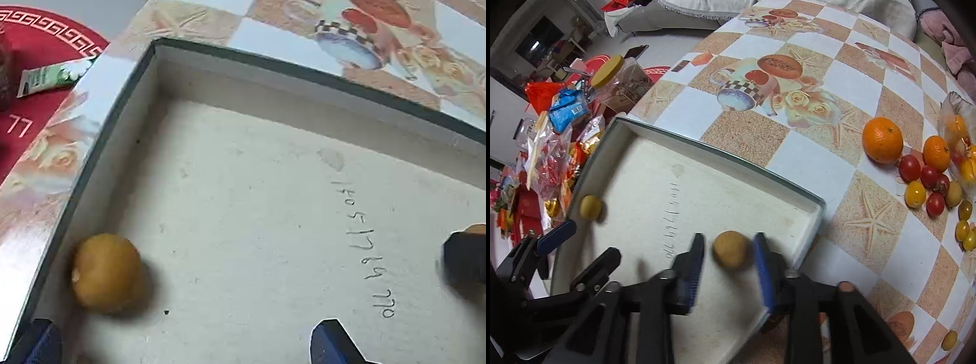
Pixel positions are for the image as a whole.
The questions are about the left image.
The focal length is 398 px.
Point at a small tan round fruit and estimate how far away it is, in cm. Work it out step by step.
Position in the image: (108, 273)
Edges: (105, 314), (113, 233)
Size in pixels = √((113 - 105)² + (314 - 233)²) = 81 px
Physical size ≈ 2.8 cm
Distance from the camera = focal length × physical size / size in pixels = 398 × 2.8 / 81 = 13.8 cm
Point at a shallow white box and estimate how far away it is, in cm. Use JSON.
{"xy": [247, 191], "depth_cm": 16.5}
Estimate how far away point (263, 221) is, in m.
0.159
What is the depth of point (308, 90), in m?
0.164
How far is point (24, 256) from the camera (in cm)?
15.7
